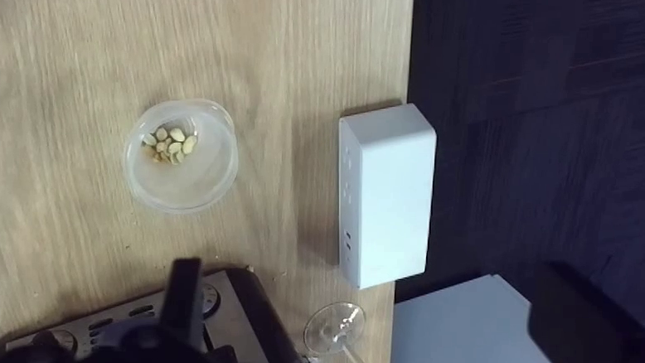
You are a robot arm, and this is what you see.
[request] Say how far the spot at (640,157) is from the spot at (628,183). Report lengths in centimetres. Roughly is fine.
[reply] About 10 centimetres.
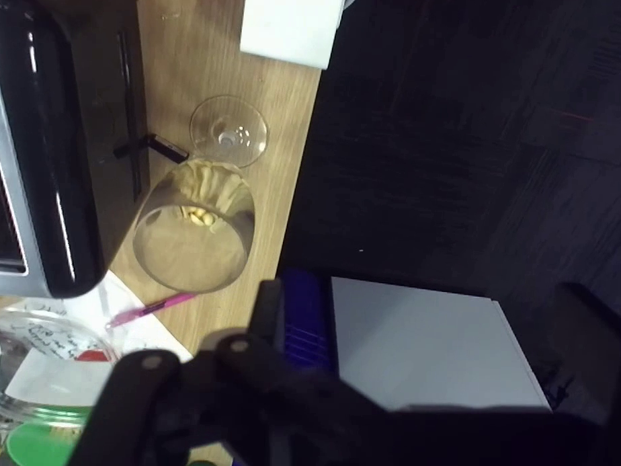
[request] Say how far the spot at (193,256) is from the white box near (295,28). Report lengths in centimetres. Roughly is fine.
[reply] About 21 centimetres.
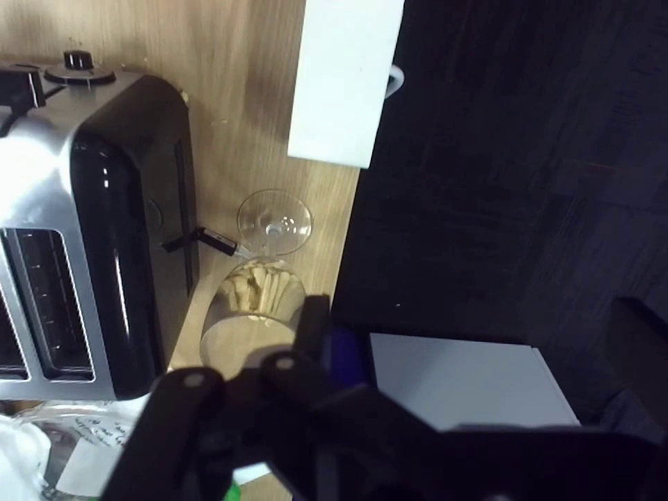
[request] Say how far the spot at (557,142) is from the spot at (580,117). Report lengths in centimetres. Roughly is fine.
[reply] About 9 centimetres.
